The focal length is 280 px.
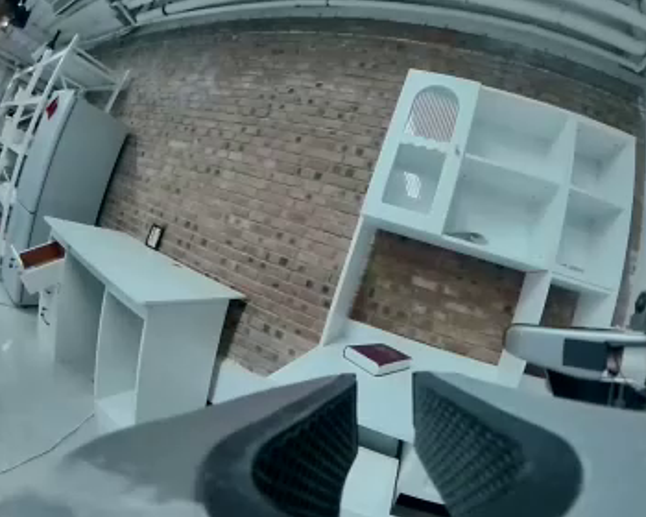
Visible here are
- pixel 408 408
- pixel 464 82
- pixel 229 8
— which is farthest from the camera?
pixel 229 8

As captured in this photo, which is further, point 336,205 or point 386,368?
point 336,205

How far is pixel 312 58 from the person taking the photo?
1445mm

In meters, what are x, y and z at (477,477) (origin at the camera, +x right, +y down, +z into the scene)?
(0.042, 0.066, 0.064)

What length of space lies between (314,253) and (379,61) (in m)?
1.118

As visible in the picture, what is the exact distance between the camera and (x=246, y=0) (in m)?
1.460

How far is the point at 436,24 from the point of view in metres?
1.203

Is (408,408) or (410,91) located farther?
(410,91)

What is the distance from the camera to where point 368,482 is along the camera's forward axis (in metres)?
0.586

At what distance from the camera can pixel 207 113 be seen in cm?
166.9

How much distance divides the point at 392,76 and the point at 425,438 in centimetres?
160.2

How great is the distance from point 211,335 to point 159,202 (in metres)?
1.005

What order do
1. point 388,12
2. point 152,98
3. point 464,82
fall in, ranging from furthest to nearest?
point 152,98 → point 388,12 → point 464,82

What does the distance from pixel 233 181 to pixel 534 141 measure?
61.72 inches

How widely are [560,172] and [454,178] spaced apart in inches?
16.98

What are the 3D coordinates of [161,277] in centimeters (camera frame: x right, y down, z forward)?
(-73.3, 9.6, 122.1)

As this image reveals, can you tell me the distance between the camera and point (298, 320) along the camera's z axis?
1.362 metres

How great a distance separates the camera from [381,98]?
1.285m

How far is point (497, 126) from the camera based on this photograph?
1.003 metres

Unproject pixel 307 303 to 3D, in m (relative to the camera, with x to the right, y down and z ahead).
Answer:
(-0.077, 0.218, 1.351)

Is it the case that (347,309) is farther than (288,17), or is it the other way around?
(288,17)

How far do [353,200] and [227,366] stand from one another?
42.49 inches

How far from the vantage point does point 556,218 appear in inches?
29.33
